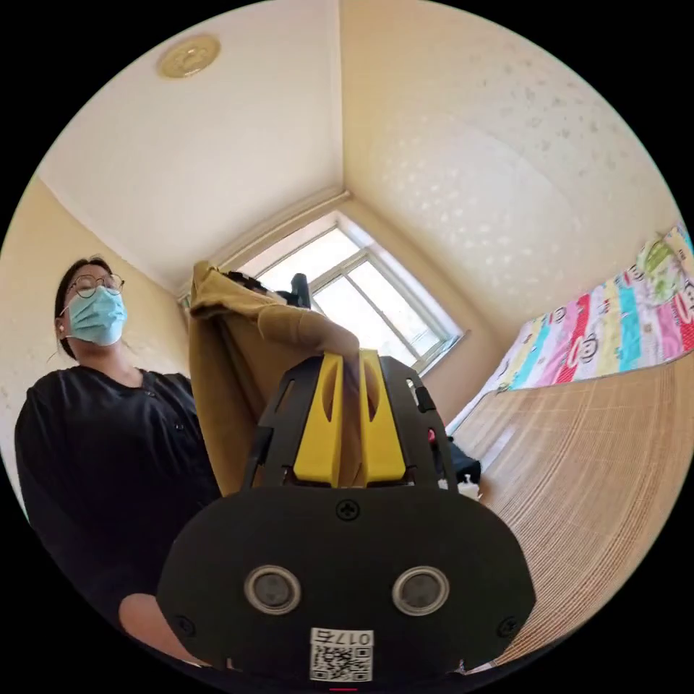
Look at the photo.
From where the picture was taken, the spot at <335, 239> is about 7.6 ft away.
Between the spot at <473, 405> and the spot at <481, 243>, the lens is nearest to the spot at <473, 405>.
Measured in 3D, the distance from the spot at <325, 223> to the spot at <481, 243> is 6.0 ft.
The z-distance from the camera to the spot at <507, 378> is 3.4 ft.
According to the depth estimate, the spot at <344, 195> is 7.0 ft from the camera.
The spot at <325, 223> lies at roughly 7.4 ft from the camera.
